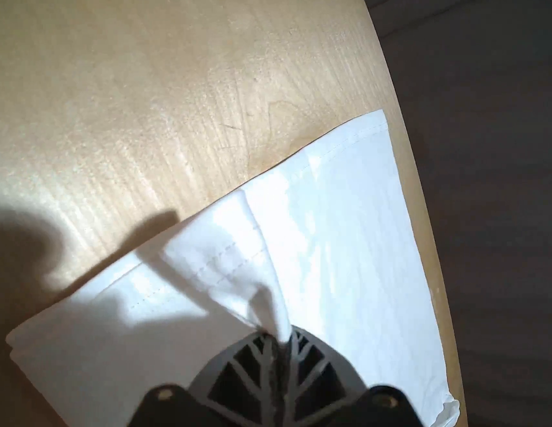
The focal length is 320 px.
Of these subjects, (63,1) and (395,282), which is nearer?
(63,1)

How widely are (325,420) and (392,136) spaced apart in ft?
1.09

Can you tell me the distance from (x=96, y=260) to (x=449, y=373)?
19.52 inches

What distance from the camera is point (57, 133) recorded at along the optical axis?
137mm

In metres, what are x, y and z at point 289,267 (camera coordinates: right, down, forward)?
(0.010, 0.038, 0.221)

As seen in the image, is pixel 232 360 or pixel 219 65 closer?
pixel 232 360

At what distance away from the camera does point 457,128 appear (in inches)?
30.69

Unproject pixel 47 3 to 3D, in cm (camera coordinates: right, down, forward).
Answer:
(-11.2, -10.5, 13.4)

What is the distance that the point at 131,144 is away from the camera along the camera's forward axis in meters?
0.16

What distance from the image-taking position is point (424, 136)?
84.6cm

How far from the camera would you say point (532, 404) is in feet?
2.90

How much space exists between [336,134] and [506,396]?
126.9 cm

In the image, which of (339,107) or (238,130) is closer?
(238,130)

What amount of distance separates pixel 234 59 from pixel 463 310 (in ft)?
3.56

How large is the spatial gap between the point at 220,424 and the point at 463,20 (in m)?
0.89

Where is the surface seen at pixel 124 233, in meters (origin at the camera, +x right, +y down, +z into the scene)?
(-0.076, 0.009, 0.153)

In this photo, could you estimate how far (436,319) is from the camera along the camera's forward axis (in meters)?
0.39

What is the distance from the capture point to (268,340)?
11.7cm

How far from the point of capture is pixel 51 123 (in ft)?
0.45

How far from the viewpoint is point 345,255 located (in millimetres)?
263

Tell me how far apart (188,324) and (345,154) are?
0.19 meters

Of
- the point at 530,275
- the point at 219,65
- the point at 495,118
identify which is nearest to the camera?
the point at 219,65

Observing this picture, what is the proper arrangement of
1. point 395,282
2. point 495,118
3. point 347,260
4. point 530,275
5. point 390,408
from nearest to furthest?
point 390,408
point 347,260
point 395,282
point 495,118
point 530,275
